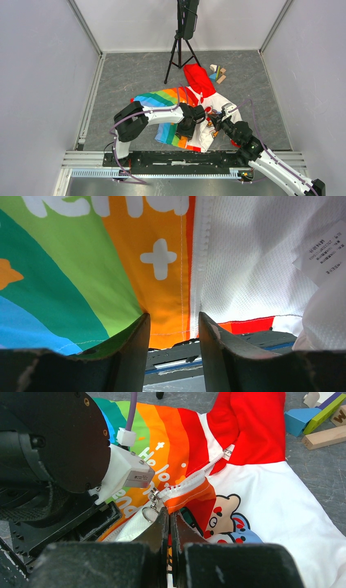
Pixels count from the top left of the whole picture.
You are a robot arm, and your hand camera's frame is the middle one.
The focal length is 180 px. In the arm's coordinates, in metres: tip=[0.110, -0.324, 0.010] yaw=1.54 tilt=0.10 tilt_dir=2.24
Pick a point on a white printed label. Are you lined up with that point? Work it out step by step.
White printed label: at (322, 247)
Going straight down, the gripper lands at: (173, 316)
Gap right in the picture ≈ 0.093 m
Gap up in the picture ≈ 0.063 m
Picture right, in the arm's axes = (cos(yaw), sin(yaw)) = (cos(1.54), sin(1.54)) = (0.031, 1.000)
Picture up, in the arm's axes = (-sin(yaw), cos(yaw)) = (-1.000, 0.031)
Move = gap right × picture right + gap up × picture up = 0.093 × (0.031, 1.000) + 0.063 × (-1.000, 0.031) = (-0.060, 0.095) m
New position = tip + move = (0.110, -0.324) + (-0.060, 0.095) = (0.050, -0.229) m
Length of the move = √((-0.060)² + 0.095²) = 0.112 m
Lined up (within 0.02 m)? 0.112 ≥ 0.02, so no
